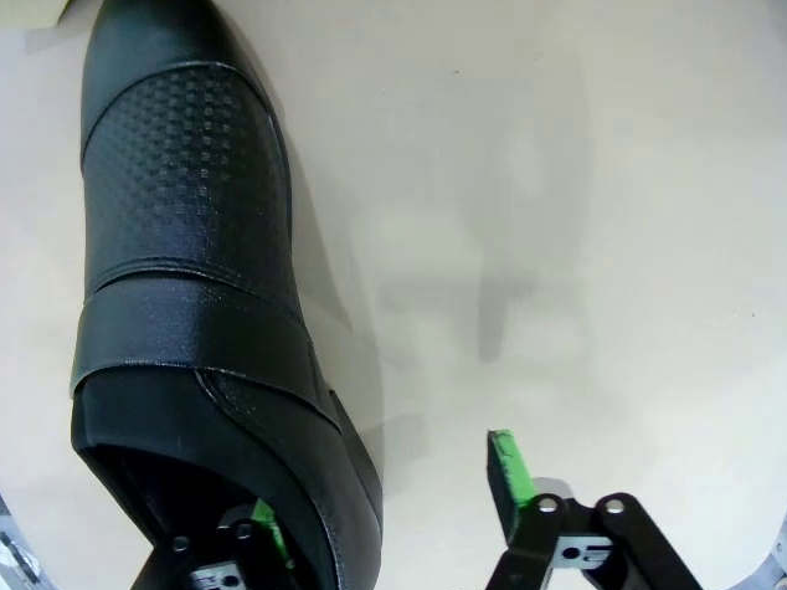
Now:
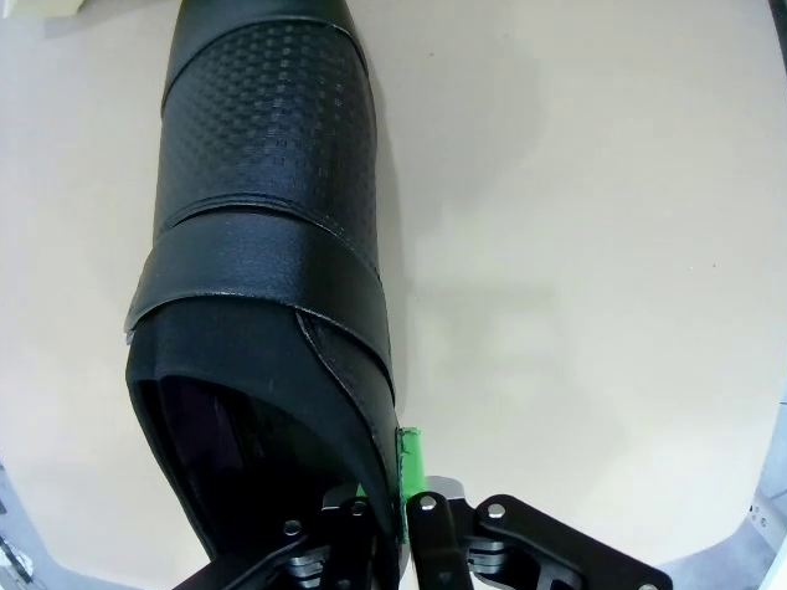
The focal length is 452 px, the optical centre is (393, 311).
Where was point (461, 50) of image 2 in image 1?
[489, 65]
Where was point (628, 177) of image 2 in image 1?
[674, 214]
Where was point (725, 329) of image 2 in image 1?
[763, 377]
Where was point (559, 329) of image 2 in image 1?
[591, 384]
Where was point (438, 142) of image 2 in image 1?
[463, 174]
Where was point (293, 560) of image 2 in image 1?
on the gripper
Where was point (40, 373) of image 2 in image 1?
[31, 409]
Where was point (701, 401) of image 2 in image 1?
[733, 451]
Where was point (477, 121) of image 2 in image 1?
[507, 149]
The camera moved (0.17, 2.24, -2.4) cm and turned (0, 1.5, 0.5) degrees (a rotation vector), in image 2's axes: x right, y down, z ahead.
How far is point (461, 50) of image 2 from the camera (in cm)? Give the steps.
Match in image 1: (489, 65)
Lens distortion: too large to triangulate
Depth: about 17.8 cm
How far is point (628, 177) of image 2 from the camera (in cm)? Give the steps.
Match in image 1: (674, 214)
Lens distortion: too large to triangulate
Depth: about 19.0 cm
